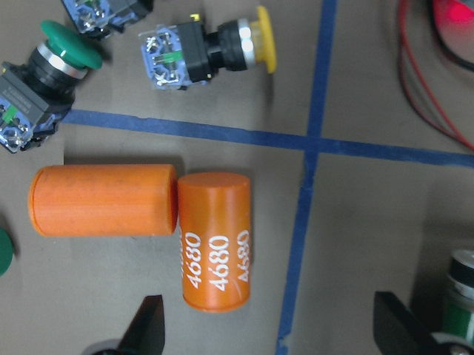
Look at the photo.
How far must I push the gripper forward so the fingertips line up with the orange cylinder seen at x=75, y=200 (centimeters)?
That'd be 4.7 centimeters.

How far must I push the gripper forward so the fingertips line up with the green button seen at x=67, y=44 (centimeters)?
That'd be 5.1 centimeters.

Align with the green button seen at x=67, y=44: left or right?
My answer: left.

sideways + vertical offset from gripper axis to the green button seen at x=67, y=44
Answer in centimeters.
The sideways and vertical offset from the gripper's axis to the green button seen at x=67, y=44 is 11.2 centimeters left and 13.0 centimeters up.

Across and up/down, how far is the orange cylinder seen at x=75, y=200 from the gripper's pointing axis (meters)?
The alignment correction needed for the orange cylinder seen at x=75, y=200 in the tool frame is 0.110 meters left and 0.040 meters up.

